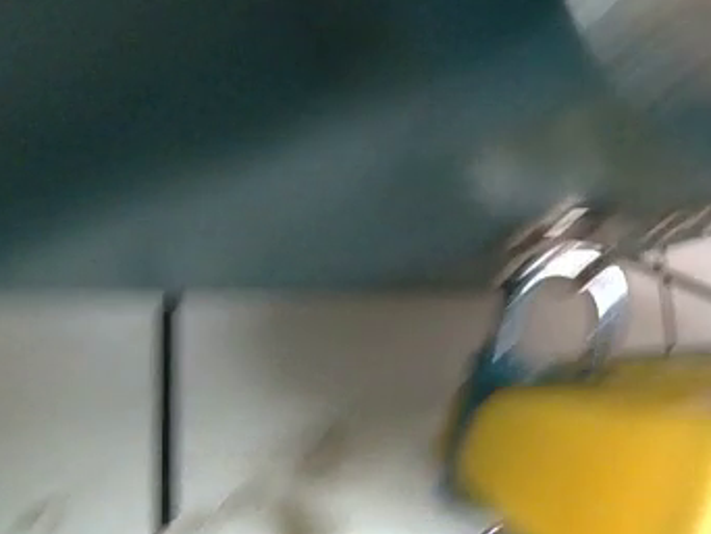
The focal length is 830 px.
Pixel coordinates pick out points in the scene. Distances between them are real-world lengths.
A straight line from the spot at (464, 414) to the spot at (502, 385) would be 0.7 centimetres long.
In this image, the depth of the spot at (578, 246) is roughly 12.4 centimetres.
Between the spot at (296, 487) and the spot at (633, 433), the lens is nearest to the spot at (633, 433).
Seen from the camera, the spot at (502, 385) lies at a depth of 12.1 centimetres.
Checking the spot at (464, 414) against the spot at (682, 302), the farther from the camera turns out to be the spot at (682, 302).
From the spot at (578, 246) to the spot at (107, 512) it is 8.3 centimetres.
